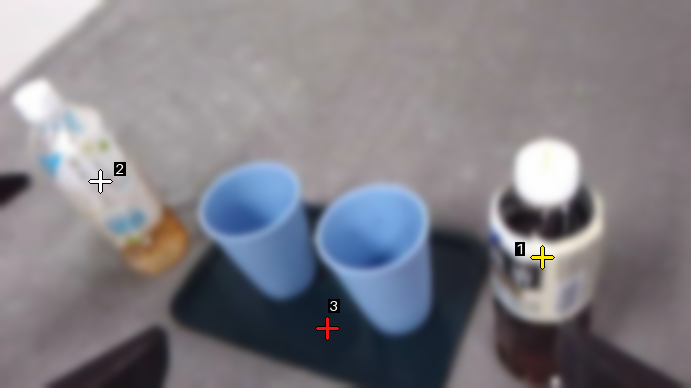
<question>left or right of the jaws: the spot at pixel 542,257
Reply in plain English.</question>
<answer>Right, no doubt.</answer>
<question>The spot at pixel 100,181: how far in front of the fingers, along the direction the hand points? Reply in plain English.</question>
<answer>About 35 centimetres along the axis.</answer>
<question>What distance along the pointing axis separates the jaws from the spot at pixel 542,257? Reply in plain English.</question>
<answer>About 17 centimetres.</answer>
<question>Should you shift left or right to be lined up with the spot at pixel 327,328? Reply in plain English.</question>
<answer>Pretty sure it's left.</answer>
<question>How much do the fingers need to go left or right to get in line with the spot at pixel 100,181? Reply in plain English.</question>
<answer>It's 22 centimetres to the left.</answer>
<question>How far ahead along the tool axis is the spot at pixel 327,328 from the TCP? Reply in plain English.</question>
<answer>Still 31 centimetres.</answer>
